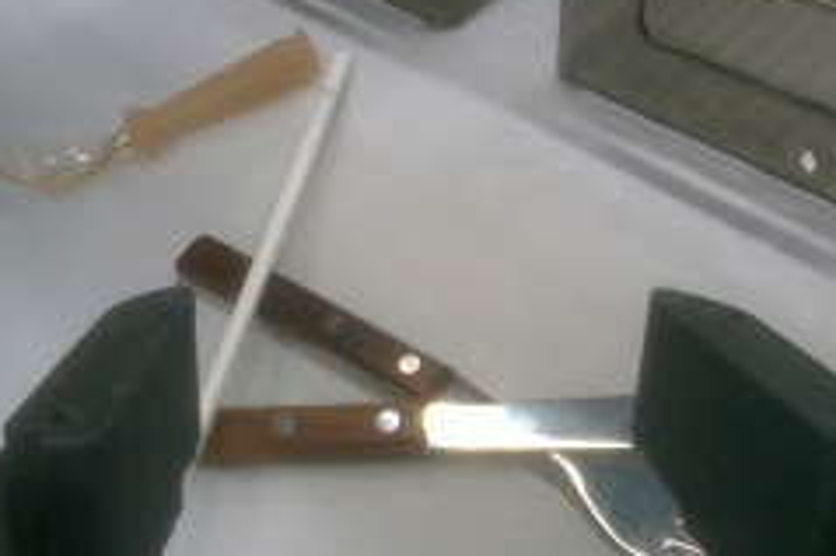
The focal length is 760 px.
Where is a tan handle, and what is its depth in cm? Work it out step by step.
Position in the image: (274, 68)
Edge pixels: (126, 139), (313, 52)
Span in the image = sqrt((313 - 126)^2 + (139 - 52)^2) = 206 px
Physical span ≈ 8.0 cm
Distance from the camera = focal length * physical span / span in the image = 760 * 8.0 / 206 = 29.5 cm
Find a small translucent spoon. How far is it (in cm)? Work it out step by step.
Position in the image: (47, 166)
Edge pixels: (7, 179), (316, 57)
Span in the image = sqrt((316 - 7)^2 + (179 - 57)^2) = 332 px
Physical span ≈ 12.6 cm
Distance from the camera = focal length * physical span / span in the image = 760 * 12.6 / 332 = 28.8 cm
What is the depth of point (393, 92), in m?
0.296
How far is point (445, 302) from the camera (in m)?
0.230
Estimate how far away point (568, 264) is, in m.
0.231
